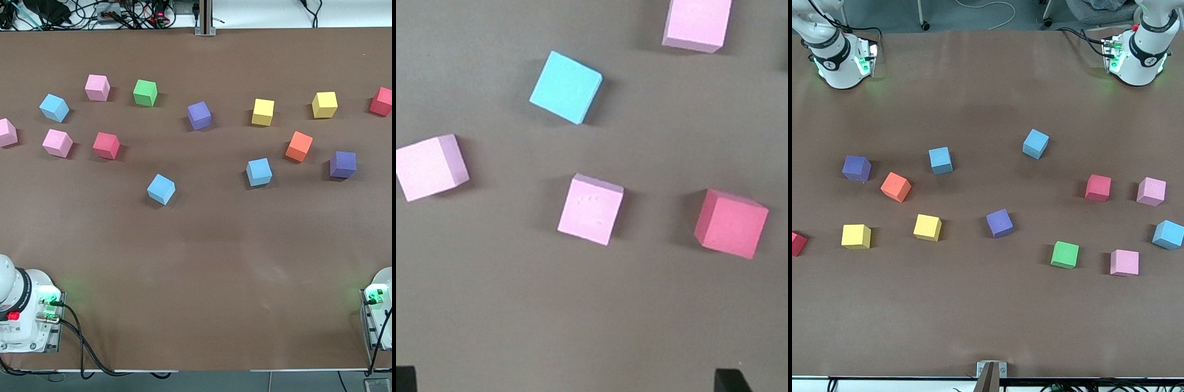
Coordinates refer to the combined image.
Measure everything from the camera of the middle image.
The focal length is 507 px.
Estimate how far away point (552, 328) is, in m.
0.67
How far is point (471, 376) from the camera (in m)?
0.68
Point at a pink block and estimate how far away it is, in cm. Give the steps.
Position in the image: (429, 165)
Endpoints: (397, 177), (461, 156)
Apparent span = √((461 - 397)² + (177 - 156)²) = 67 px
Physical span ≈ 7.8 cm
Distance from the camera = focal length × physical span / apparent span = 507 × 7.8 / 67 = 59.0 cm
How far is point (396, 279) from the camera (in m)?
0.66
